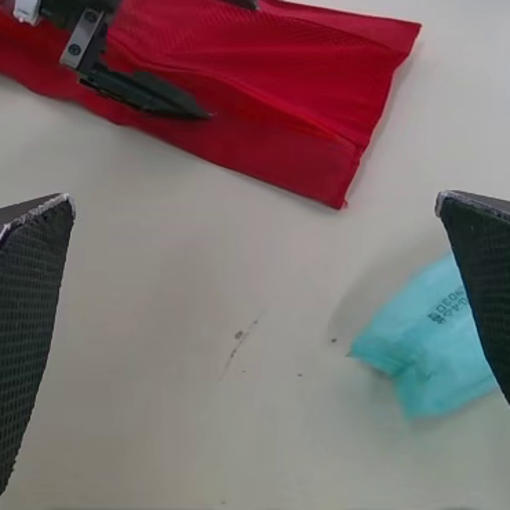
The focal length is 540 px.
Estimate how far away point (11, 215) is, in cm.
8.3
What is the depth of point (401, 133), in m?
0.306
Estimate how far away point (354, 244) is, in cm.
25.1
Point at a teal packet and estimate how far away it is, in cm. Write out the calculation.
Position in the image: (421, 339)
Edges: (396, 295), (455, 408)
Size in pixels = √((455 − 396)² + (408 − 295)²) = 127 px
Physical size ≈ 4.5 cm
Depth = focal length × physical size / size in pixels = 540 × 4.5 / 127 = 19.1 cm
